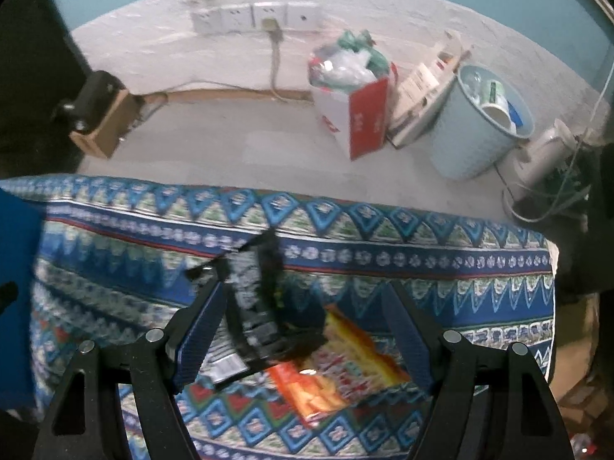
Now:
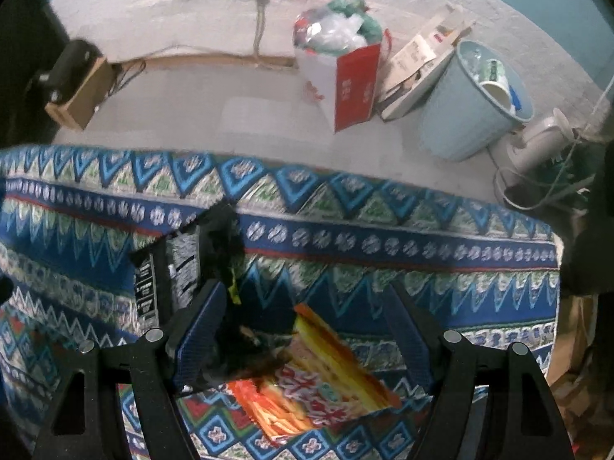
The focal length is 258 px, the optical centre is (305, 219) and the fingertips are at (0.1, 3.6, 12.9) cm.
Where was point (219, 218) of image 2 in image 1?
[267, 241]
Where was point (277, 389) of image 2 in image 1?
[314, 369]
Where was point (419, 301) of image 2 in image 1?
[425, 303]
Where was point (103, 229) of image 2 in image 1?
[158, 251]
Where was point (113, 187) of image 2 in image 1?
[169, 216]
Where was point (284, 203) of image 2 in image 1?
[315, 229]
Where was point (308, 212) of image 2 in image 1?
[334, 235]
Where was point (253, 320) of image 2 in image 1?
[293, 319]
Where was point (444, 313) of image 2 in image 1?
[447, 314]
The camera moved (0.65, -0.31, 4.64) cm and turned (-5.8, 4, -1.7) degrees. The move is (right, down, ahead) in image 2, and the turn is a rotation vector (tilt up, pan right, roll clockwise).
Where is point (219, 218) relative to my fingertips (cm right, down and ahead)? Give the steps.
In image 1: (267, 241)
Lens distortion: too large to triangulate
Depth ≈ 14.8 cm
Right of the camera ≈ -5.1 cm
Down from the camera ≈ 0.0 cm
Offset = (right, down, depth) - fingertips = (-5.1, 0.0, 14.8) - (0.1, 3.6, 12.9) = (-5.2, -3.6, 1.9) cm
Between the fingers? no
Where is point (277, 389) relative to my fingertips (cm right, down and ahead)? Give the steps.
In image 1: (314, 369)
Lens distortion: too large to triangulate
Depth ≈ 10.7 cm
Right of the camera ≈ -1.4 cm
Down from the camera ≈ 8.5 cm
Offset = (right, down, depth) - fingertips = (-1.4, 8.5, 10.7) - (0.1, 3.6, 12.9) = (-1.5, 4.9, -2.2) cm
Between the fingers? no
